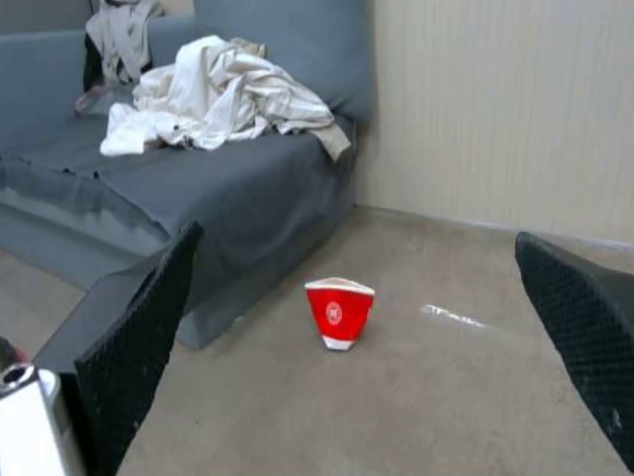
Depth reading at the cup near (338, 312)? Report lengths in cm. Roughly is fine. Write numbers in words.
Seventy-eight centimetres
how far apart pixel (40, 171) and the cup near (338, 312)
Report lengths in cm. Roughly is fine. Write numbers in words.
Eighty-three centimetres
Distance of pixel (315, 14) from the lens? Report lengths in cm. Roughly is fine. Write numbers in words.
One hundred ten centimetres
